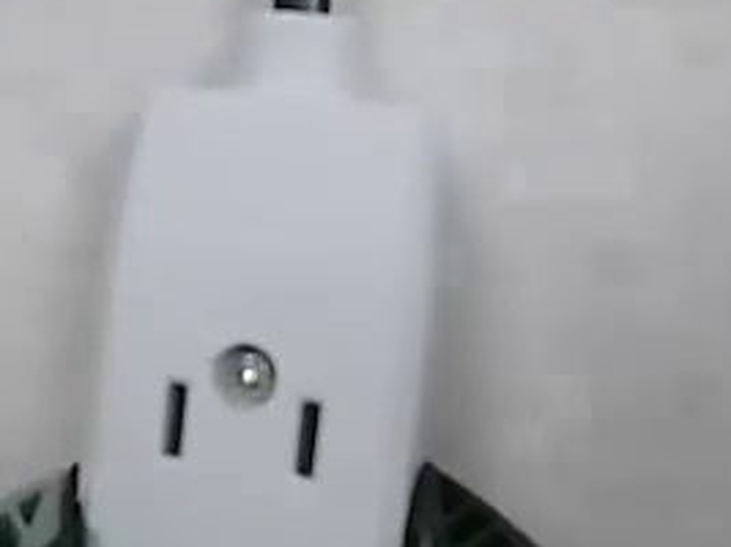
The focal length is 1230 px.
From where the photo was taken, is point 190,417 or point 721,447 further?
point 721,447

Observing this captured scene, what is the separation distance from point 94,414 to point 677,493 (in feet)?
0.204

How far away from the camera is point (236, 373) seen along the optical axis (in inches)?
4.10

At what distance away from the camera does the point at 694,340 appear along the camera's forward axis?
128 mm

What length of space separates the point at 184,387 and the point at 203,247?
0.012m

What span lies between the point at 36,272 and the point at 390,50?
0.144 ft

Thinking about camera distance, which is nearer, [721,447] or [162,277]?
[162,277]

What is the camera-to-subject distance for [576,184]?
12.5 centimetres

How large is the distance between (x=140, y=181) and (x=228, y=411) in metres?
0.021

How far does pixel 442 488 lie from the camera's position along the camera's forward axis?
0.379ft

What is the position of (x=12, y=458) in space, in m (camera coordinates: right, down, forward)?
(-0.039, 0.021, 0.135)

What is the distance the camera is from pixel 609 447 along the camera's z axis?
13.1 cm

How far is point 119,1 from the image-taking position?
0.123 m

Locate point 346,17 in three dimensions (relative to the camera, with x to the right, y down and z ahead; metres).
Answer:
(-0.002, -0.023, 0.112)

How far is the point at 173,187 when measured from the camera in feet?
0.343

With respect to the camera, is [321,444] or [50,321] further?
[50,321]

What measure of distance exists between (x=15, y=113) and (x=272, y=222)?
0.039 meters

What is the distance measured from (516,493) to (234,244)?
0.155ft

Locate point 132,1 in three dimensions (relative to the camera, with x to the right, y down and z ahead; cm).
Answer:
(-2.3, -2.8, 12.3)

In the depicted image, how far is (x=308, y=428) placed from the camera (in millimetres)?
104

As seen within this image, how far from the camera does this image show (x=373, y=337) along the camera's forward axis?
10.3cm
